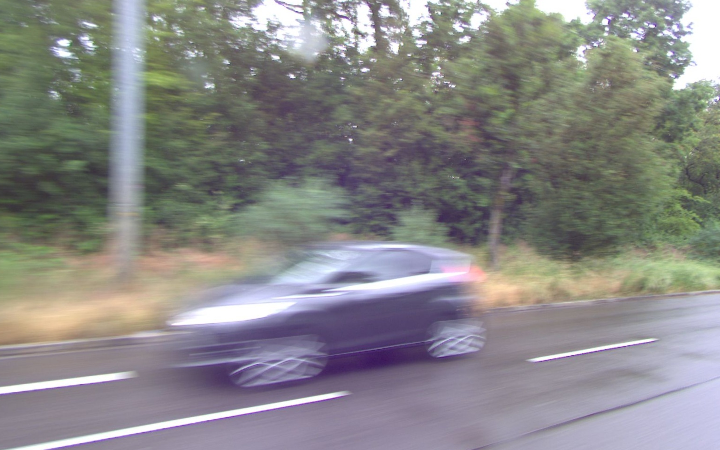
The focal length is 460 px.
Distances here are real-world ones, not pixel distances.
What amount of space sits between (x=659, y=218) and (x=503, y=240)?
19.3m

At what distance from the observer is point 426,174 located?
19.8 m

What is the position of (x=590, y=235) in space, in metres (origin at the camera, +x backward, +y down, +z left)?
(-13.62, 0.31, -6.60)

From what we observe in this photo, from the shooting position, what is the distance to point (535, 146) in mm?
13523

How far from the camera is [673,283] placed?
1517 cm

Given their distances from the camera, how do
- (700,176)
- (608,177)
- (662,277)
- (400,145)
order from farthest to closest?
(700,176) > (400,145) > (662,277) > (608,177)

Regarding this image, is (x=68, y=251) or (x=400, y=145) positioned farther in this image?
(x=400, y=145)

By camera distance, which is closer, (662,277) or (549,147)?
(549,147)

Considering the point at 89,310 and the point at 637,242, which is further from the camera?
the point at 637,242

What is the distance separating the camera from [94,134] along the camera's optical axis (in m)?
12.4

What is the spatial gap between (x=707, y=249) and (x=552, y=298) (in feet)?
42.6

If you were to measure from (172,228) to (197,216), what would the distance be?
108cm

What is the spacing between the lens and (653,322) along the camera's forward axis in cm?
885

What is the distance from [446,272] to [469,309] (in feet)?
2.25

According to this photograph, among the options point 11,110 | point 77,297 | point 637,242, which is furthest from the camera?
point 637,242

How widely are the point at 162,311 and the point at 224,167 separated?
10746 millimetres

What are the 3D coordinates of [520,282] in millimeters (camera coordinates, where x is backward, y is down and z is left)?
(-11018, 1296, -3768)

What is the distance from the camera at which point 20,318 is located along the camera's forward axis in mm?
5746

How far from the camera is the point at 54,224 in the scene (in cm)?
1225

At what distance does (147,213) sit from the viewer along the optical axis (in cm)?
1407

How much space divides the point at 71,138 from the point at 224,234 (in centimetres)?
506

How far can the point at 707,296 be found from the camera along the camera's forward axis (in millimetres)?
13440

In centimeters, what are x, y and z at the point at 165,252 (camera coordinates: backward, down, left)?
(-1307, 75, 563)
